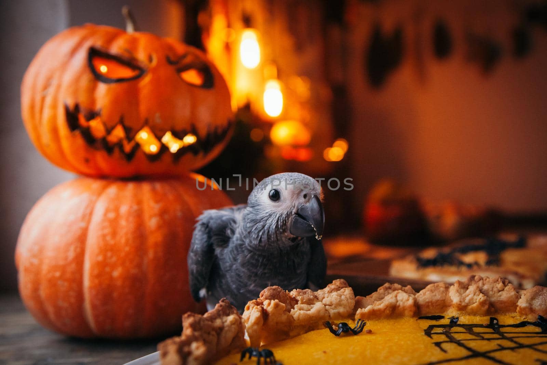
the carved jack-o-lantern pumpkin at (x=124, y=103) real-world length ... 9.0 inches
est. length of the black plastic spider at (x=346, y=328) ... 1.1 inches
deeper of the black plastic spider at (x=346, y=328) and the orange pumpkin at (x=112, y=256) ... the orange pumpkin
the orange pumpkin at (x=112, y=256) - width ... 9.6 inches
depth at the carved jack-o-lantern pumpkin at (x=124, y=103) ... 25.1 inches
